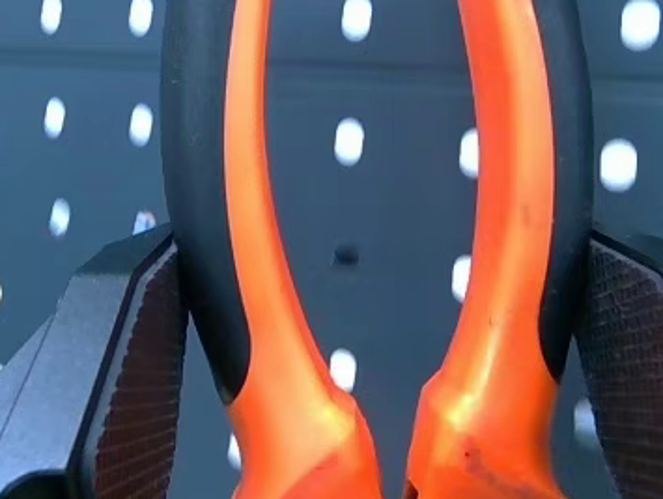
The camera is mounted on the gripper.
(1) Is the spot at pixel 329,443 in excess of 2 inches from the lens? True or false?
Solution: True.
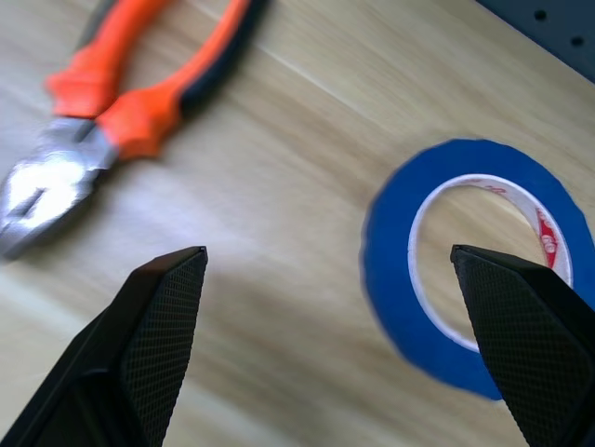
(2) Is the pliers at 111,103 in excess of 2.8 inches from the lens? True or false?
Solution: True.
